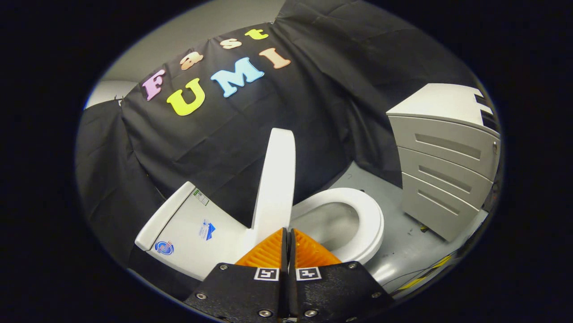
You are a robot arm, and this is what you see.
Point (287, 88) and point (238, 211): distance (millimetres)? Number only.
1174
Find the depth of point (180, 149). [millimetres] Number only.
861
From where the camera is, is point (238, 211) the more distant one compared to point (304, 274)? Return a boolean.
true
